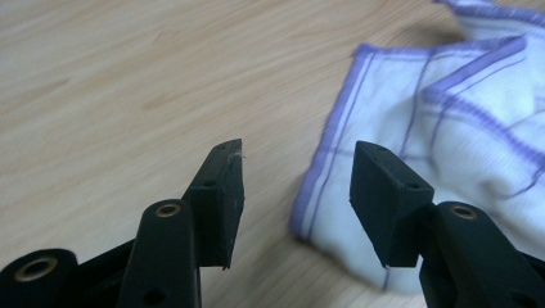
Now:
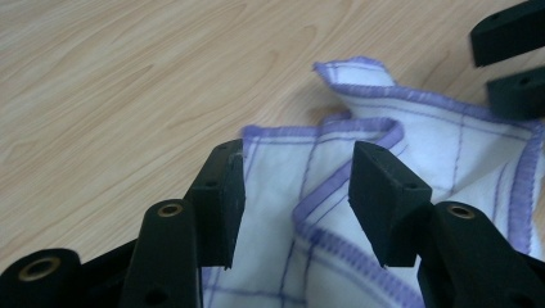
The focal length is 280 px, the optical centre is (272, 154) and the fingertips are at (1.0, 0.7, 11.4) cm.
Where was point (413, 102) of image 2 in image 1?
[535, 25]
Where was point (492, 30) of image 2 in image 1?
out of view
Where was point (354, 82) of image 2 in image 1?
[481, 3]
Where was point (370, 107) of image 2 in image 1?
[491, 29]
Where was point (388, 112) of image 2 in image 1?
[508, 33]
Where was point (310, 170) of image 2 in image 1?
[424, 77]
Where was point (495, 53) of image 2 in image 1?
out of view
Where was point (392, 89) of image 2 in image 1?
[519, 10]
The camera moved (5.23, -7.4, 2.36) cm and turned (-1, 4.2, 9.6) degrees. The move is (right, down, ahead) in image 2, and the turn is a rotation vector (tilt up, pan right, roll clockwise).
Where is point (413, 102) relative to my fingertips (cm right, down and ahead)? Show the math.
Match in image 1: (535, 25)
Lens distortion: small
With the camera's turn undone = (535, 25) rotated by (1, -4.2, -9.6) degrees = (477, -11)
Shift in y = -11 - 102 = -113 px
Pixels from centre = -11 - 154 = -165 px
Depth = (focal length · move down - pixels from centre · move ahead) / shift = (280 · (-7.4) - (-165) · 2.36) / (-113) = (-2072 - (-389.4)) / (-113) = -1682.6 / (-113) = 14.9 cm
Right of the camera = (x - centre x) · depth / focal length = (413 - 272) · 14.9 / 280 = 7.5 cm
Down from the camera = (y - centre y) · depth / focal length = (102 - 154) · 14.9 / 280 = -2.8 cm
From the fingertips = (right, down, depth) - fingertips = (7.5, -2.8, 14.9) - (1.0, 0.7, 11.4) = (6.5, -3.5, 3.5) cm
Between the fingers? no
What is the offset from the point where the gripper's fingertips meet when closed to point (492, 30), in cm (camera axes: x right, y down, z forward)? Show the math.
Match in image 1: out of view, so can't triangulate
Estimated depth ≈ 12.7 cm
Right of the camera = (x - centre x) · depth / focal length = (492 - 272) · 12.7 / 280 = 10.0 cm
Down from the camera = (y - centre y) · depth / focal length = (30 - 154) · 12.7 / 280 = -5.6 cm
From the fingertips = (right, down, depth) - fingertips = (10.0, -5.6, 12.7) - (1.0, 0.7, 11.4) = (9.0, -6.3, 1.3) cm
Between the fingers? no
